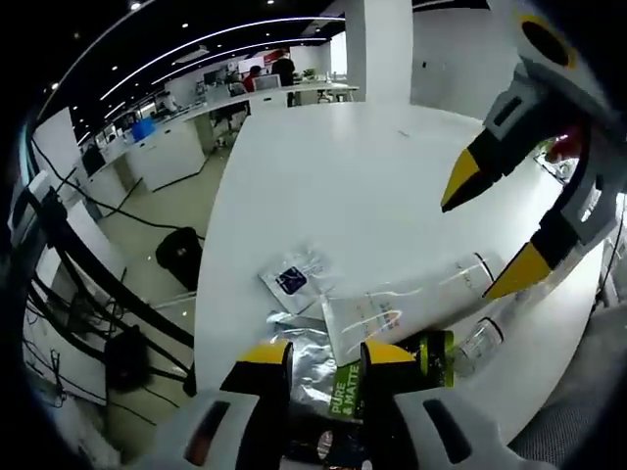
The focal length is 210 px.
**Question:** Compute the depth of the point at (x=373, y=152) in camera coordinates. [centimeters] Just the number.
**Answer:** 37.6

**Question:** Judging by depth only, is the point at (x=472, y=383) nearer to the viewer than the point at (x=263, y=226)? Yes or no?
**Answer:** yes

**Question:** Could you check which is nearer to the camera, the point at (x=431, y=193) or the point at (x=328, y=347)?
**Answer:** point at (x=328, y=347)

**Question:** Let me know the depth of the point at (x=453, y=343). [centimeters] Just the number.
**Answer:** 13.4

**Question:** How distant is the point at (x=373, y=152) from the point at (x=328, y=347)? [centimeters] Just the number.
**Answer:** 36.7

**Question:** What's the depth to the point at (x=428, y=348)? [centimeters] Just the number.
**Answer:** 13.6

